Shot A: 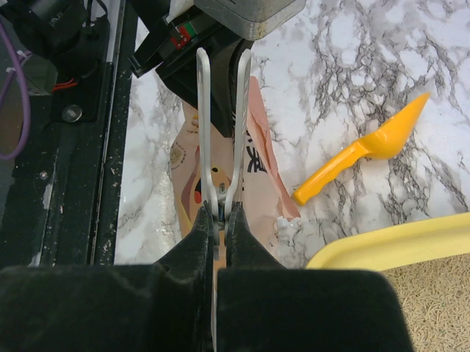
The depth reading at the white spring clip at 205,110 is 12.6 cm.
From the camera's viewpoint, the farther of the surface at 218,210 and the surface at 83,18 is the surface at 83,18.
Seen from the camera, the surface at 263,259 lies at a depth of 8.3 cm.
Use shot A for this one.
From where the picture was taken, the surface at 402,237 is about 28.6 cm away.
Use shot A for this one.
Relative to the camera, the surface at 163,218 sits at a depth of 38.9 cm.
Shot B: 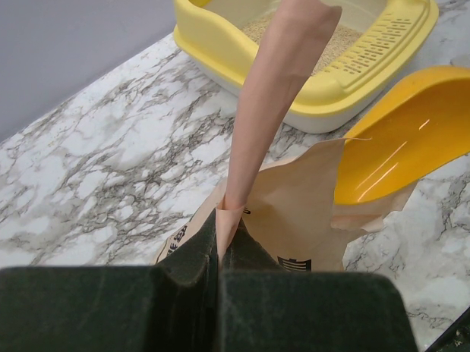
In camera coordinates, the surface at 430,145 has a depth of 17.8 cm.
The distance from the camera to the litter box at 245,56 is 38.4 cm.
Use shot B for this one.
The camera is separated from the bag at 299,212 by 14.6 cm.
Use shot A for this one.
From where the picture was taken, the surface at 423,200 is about 38.9 cm away.
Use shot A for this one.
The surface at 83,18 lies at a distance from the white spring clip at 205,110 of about 36.4 cm.
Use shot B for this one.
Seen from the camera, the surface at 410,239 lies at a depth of 33.3 cm.
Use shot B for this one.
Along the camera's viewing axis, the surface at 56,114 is 61.5 cm out.
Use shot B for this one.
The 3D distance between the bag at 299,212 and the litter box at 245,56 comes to 29.4 cm.
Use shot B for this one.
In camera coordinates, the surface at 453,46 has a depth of 46.0 cm.
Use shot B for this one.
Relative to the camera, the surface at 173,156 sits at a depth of 48.1 cm.
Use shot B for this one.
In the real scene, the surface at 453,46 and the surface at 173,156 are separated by 47.6 cm, point to point.
